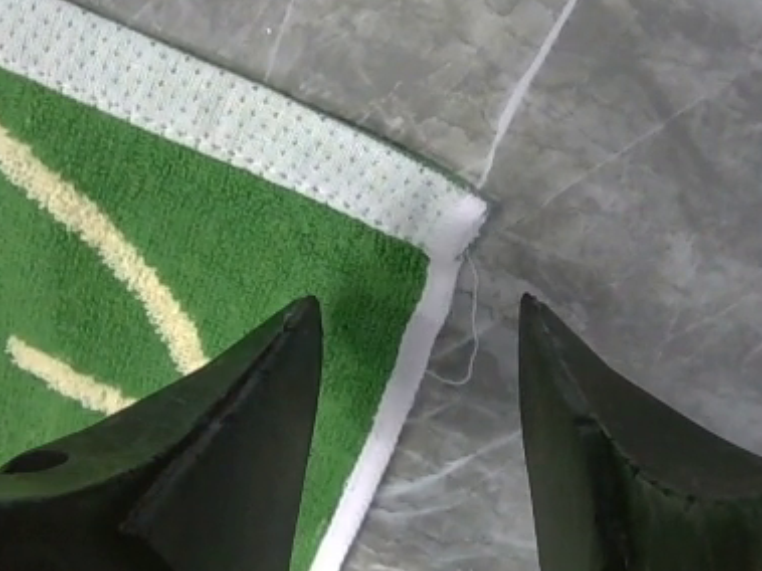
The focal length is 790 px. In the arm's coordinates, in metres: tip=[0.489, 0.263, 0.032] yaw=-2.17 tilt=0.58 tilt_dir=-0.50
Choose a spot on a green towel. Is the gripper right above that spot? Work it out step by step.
Green towel: pixel (47, 208)
Going straight down, the gripper lands at: (423, 290)
Error right in the image ≈ -0.076 m
Error up in the image ≈ 0.017 m
Image right, in the arm's axes = (cos(yaw), sin(yaw)) = (cos(-2.17), sin(-2.17)) = (-0.564, -0.826)
Image up, in the arm's axes = (-sin(yaw), cos(yaw)) = (0.826, -0.564)
Move = error right * image right + error up * image up = -0.076 * (-0.564, -0.826) + 0.017 * (0.826, -0.564) = (0.057, 0.053) m
Goal = tip + move = (0.489, 0.263) + (0.057, 0.053) = (0.546, 0.316) m
Length of the move = sqrt(0.057^2 + 0.053^2) = 0.078 m
Lined up (within 0.02 m)? 0.078 >= 0.02, so no
